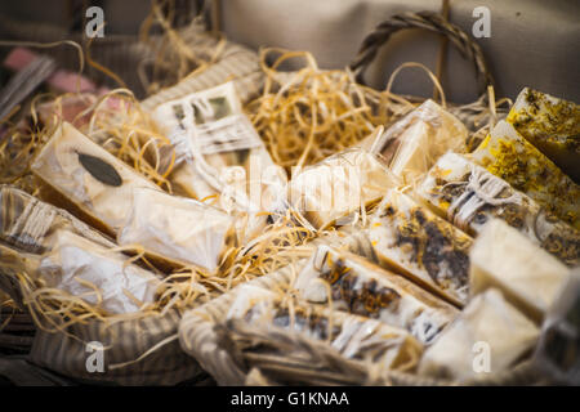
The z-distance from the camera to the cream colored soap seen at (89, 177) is 41.8 cm.
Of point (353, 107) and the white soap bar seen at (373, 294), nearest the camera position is the white soap bar seen at (373, 294).
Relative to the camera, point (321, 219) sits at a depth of 42.2 cm.
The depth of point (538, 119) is 40.3 cm.
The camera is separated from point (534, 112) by 40.3 cm.
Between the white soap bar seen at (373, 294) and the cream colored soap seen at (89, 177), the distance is 17.2 cm.
